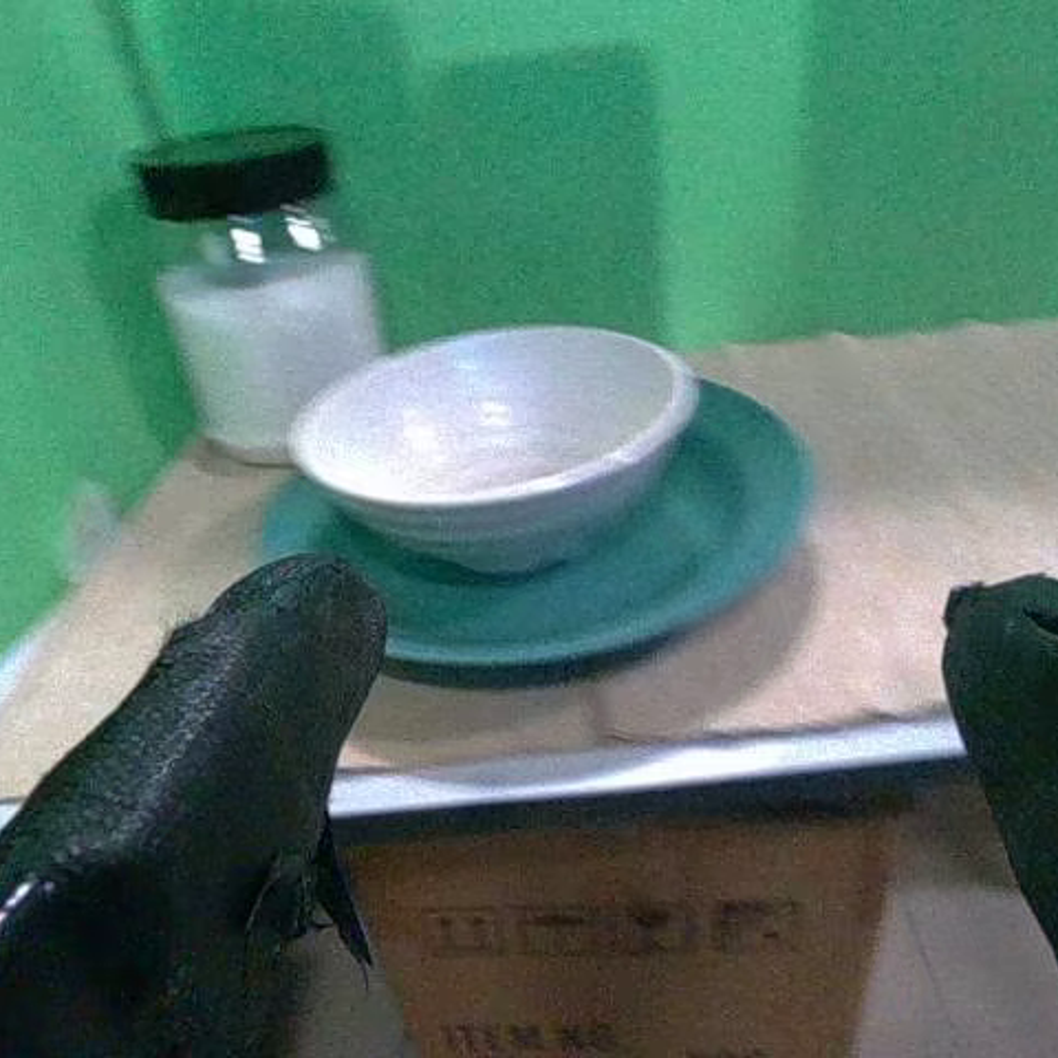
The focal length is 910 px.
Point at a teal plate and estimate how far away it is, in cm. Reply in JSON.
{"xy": [715, 527], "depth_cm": 37.0}
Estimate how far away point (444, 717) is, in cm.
29.8
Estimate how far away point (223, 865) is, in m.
0.066
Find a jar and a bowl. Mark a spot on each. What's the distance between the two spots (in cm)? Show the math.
Jar: pixel (263, 296), depth ~ 41.3 cm
Bowl: pixel (488, 450), depth ~ 39.2 cm
Difference in the image plane ~ 12.8 cm
Depth difference = 41.3 - 39.2 = 2.1 cm
Distance = sqrt(difference in the image plane**2 + depth difference**2) = sqrt(12.8**2 + 2.1**2) = 13.0 cm
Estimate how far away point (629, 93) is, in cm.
46.9
